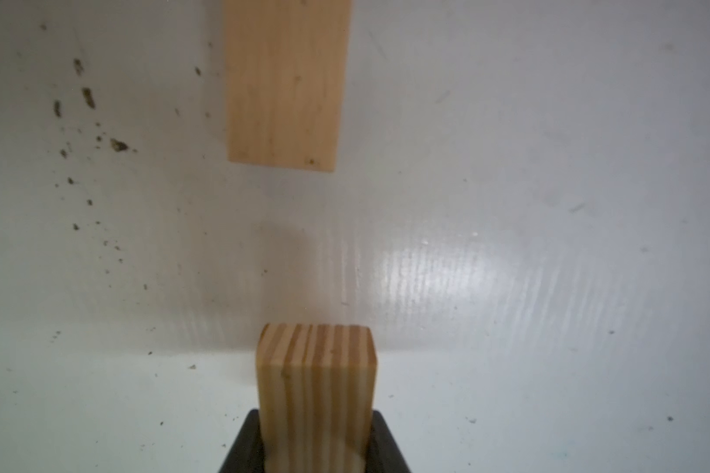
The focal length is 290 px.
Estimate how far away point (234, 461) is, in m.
0.070
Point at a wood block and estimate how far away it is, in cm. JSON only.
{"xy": [286, 38], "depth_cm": 6.7}
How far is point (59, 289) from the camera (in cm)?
10.8
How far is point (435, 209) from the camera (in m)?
0.095
